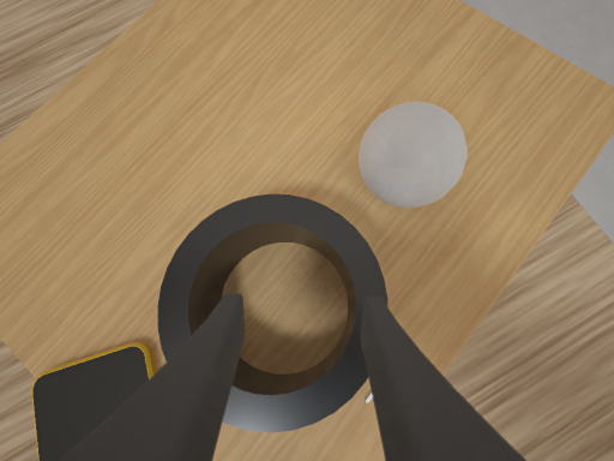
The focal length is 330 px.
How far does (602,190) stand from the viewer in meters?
0.922

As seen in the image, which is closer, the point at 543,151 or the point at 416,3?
the point at 543,151

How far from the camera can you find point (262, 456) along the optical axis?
0.579ft

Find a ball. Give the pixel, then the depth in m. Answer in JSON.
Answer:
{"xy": [413, 154], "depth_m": 0.156}

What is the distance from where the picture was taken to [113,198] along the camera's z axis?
0.710ft

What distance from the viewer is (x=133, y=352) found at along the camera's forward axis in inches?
7.27

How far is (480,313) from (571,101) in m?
0.155

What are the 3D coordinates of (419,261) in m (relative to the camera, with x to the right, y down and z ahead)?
(0.067, 0.018, 0.197)

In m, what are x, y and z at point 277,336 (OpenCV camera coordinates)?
(-0.017, 0.061, 0.191)

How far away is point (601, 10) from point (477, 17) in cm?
129.5

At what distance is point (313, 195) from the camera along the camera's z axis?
21.0 cm

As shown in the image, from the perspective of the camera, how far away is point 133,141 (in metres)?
0.226

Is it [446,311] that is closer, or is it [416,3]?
[446,311]

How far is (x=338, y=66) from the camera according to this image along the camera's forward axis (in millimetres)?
232

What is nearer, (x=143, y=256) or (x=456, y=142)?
(x=456, y=142)

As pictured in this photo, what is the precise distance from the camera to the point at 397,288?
19.4cm

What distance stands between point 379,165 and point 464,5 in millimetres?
169

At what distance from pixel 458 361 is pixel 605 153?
1.126 m
